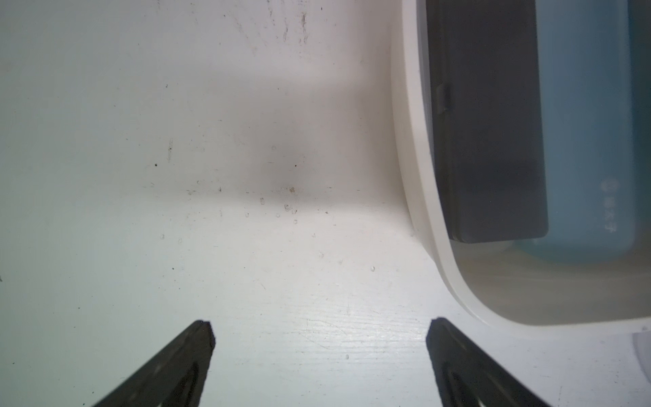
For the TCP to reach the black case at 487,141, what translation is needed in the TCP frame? right: 118 millimetres, then up: 50 millimetres, then forward: 101 millimetres
